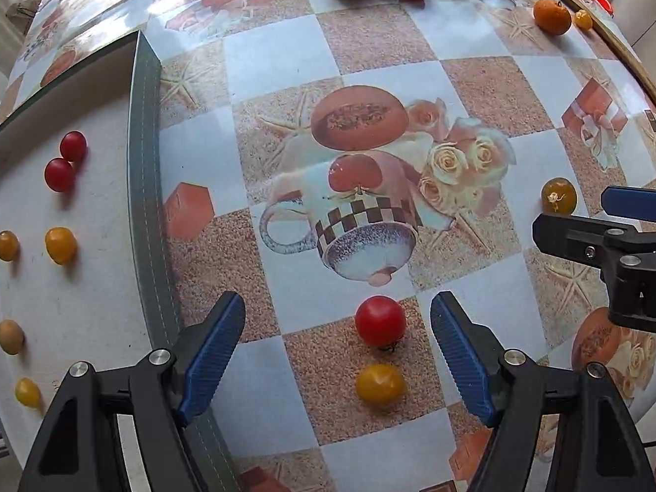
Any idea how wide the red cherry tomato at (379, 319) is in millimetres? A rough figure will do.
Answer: 21 mm
